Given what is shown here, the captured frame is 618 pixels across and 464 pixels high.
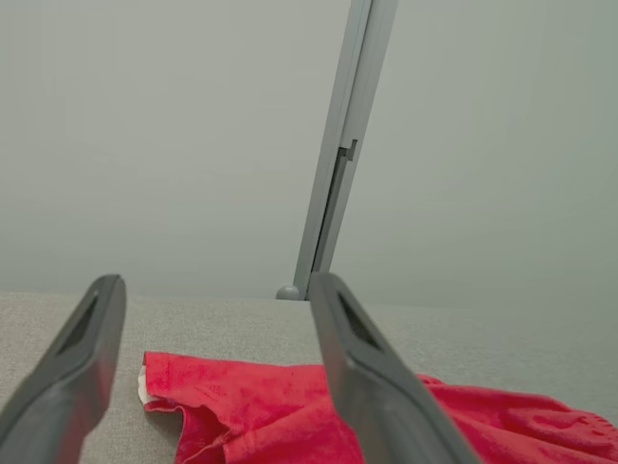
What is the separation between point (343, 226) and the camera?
82.1 cm

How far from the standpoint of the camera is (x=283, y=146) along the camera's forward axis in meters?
0.721

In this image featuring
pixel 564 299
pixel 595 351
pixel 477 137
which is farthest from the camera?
pixel 564 299

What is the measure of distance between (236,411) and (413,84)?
62.8cm

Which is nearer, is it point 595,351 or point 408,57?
point 595,351

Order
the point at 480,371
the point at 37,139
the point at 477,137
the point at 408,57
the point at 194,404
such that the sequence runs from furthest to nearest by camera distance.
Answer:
the point at 477,137 → the point at 408,57 → the point at 37,139 → the point at 480,371 → the point at 194,404

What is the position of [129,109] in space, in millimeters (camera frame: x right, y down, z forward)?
(-252, -174, 630)

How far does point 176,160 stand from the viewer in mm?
677

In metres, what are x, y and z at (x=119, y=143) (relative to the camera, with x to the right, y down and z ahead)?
(-0.272, -0.129, 0.643)

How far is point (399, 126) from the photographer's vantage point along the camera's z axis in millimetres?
776

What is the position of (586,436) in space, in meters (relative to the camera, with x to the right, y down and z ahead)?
(0.168, 0.125, 0.303)

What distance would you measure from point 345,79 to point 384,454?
2.286ft

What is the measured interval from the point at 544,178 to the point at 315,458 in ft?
2.529

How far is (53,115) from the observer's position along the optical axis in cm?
60.1

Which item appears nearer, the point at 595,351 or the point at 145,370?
the point at 145,370

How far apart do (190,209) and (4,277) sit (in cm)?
31.4

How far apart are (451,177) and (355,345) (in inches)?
31.32

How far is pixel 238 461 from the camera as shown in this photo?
9.52 inches

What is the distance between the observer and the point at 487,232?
90.0cm

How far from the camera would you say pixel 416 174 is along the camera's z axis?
817 millimetres

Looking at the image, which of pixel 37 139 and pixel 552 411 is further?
pixel 37 139

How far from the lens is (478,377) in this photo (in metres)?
0.427

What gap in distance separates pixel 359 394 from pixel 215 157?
649 mm
